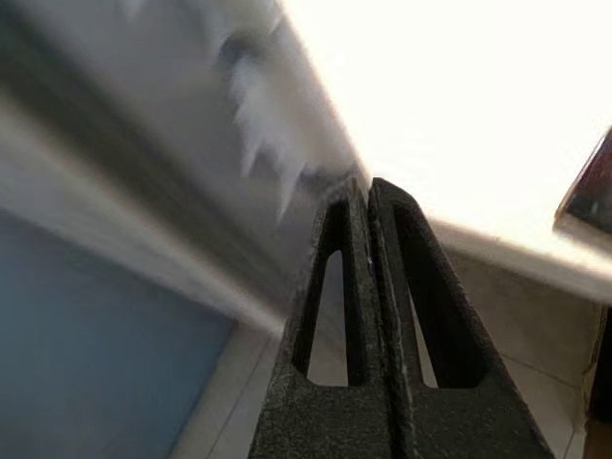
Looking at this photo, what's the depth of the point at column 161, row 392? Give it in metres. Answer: Approximately 1.202 m
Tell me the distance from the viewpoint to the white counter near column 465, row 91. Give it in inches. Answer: Approximately 17.3 in
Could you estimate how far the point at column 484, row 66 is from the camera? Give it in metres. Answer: Approximately 0.444 m
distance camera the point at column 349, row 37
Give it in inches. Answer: Approximately 19.3 in
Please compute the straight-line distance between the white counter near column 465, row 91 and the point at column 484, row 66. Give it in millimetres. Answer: Approximately 24 mm
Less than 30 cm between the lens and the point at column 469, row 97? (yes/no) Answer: No
